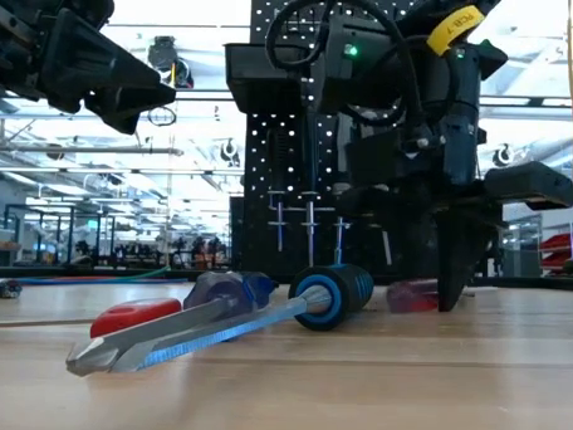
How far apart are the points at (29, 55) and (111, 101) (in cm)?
6.7
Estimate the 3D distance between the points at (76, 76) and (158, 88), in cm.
6.3
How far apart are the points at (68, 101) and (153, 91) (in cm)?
8.0
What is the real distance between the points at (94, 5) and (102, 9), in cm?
0.9
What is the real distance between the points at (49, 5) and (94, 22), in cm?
4.6
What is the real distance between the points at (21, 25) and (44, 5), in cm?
5.6
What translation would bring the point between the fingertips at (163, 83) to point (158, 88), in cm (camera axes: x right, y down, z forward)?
-0.9, -0.1, 1.5
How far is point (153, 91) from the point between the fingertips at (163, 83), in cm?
2.1
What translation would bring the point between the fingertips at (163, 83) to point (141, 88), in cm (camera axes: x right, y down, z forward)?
-2.6, -0.3, 2.1
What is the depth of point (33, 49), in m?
0.292
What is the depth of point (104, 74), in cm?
30.8
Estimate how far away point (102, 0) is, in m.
0.361
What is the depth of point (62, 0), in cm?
33.0
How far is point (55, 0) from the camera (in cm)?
32.4
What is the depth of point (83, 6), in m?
0.349
